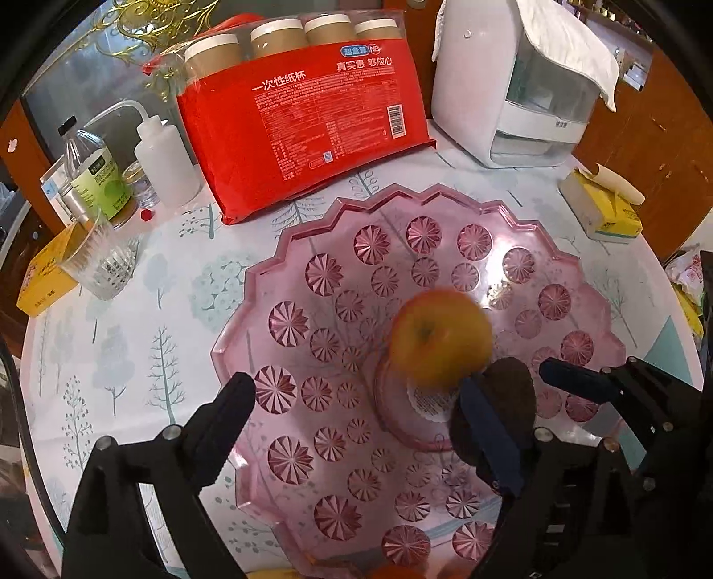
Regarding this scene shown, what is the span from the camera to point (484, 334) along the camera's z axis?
151 millimetres

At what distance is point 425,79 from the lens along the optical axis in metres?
0.319

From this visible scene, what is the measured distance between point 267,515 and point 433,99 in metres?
0.504

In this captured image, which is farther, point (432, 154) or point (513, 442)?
point (432, 154)

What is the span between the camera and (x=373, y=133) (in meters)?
0.265

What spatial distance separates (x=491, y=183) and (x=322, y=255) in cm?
27.1

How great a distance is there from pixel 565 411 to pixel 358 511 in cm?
15.8

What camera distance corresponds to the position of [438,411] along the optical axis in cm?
18.0

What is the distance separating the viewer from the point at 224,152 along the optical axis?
20.3cm

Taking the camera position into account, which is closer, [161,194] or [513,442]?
[513,442]

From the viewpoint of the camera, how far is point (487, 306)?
8.18 inches

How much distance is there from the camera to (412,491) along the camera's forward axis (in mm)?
140

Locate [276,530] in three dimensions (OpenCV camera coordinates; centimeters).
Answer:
(-3.7, 10.8, 9.2)

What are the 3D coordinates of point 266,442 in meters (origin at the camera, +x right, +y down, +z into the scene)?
(-0.046, 0.074, 0.126)

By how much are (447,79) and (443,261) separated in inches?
11.47

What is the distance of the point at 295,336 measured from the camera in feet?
0.562

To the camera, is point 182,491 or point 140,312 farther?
point 140,312

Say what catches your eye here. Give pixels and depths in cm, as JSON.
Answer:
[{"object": "pink dish", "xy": [250, 320], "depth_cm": 15.1}]
